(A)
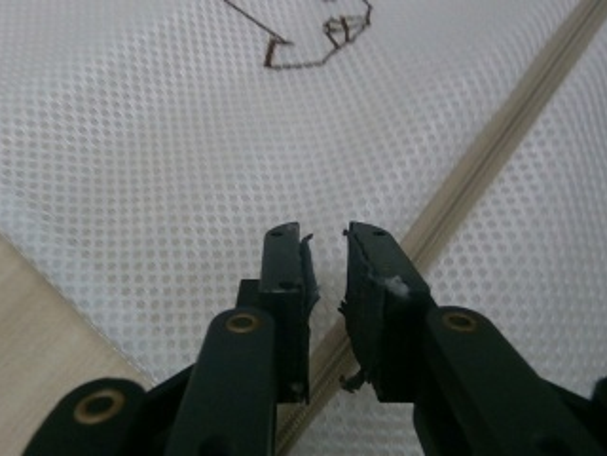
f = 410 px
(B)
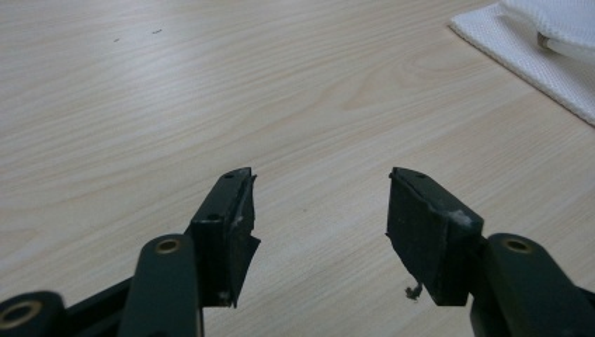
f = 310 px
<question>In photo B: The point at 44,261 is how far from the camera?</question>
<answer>15.0 centimetres</answer>
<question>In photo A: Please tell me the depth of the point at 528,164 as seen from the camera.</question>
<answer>14.6 centimetres</answer>
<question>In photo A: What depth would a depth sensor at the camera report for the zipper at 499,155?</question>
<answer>14.9 centimetres</answer>
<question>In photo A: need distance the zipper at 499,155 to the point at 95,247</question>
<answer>14.4 centimetres</answer>
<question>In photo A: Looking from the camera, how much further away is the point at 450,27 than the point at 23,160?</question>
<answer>4.0 centimetres</answer>
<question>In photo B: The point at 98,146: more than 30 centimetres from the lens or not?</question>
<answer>No</answer>
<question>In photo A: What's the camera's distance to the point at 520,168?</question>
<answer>14.6 centimetres</answer>
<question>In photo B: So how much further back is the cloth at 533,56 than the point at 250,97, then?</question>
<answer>4.8 centimetres</answer>
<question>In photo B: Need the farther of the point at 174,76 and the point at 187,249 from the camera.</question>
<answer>The point at 174,76</answer>
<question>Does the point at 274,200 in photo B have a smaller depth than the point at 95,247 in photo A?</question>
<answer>No</answer>
